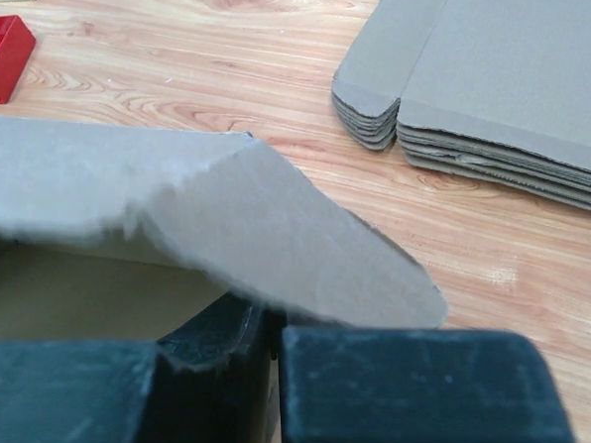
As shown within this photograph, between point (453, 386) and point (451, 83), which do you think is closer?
point (453, 386)

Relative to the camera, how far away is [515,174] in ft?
0.96

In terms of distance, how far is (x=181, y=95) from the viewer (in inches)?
15.89

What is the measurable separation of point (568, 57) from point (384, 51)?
0.15 metres

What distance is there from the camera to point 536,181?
0.29 m

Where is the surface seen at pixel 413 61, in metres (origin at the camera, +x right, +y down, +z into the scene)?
(0.104, -0.140, 0.370)

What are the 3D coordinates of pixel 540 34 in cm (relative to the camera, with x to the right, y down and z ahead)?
(21.5, -16.5, 36.9)

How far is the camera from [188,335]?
8.1 centimetres

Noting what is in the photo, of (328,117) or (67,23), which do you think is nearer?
(328,117)

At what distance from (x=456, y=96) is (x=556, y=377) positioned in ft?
0.71

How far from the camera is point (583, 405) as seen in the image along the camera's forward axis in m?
0.25

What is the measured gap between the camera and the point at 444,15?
39.4cm

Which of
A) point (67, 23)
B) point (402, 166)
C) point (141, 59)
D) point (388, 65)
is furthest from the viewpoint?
point (67, 23)

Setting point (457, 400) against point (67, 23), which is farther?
point (67, 23)

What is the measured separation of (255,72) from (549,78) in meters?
0.26

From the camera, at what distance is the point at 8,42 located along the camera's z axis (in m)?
0.43

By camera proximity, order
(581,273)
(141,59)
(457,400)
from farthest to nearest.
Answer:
(141,59) > (581,273) > (457,400)

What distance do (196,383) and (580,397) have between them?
0.927 feet

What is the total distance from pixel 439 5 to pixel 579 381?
13.28 inches

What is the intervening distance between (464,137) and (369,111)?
0.07m

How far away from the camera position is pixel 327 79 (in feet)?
1.29

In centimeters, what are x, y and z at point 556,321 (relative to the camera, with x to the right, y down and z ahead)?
(16.6, 6.4, 27.0)

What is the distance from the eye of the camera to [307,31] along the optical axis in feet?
1.41
